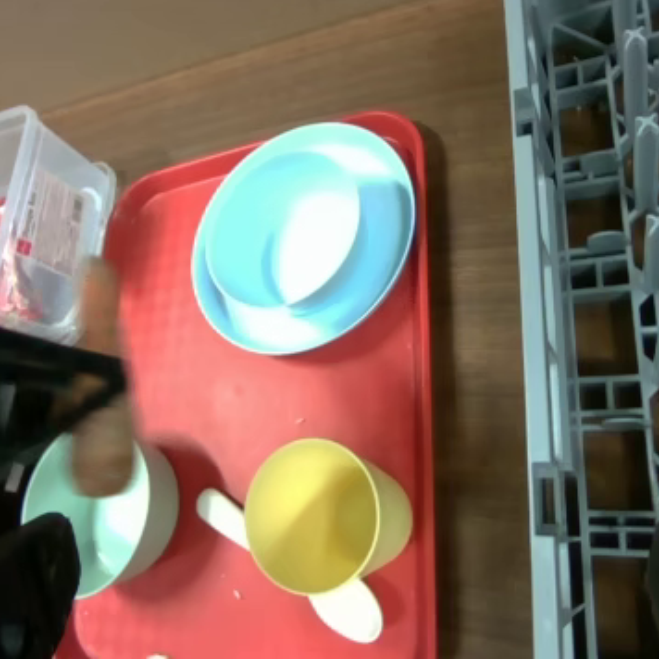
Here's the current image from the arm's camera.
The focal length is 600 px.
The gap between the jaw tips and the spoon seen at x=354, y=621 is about 11.4 in.
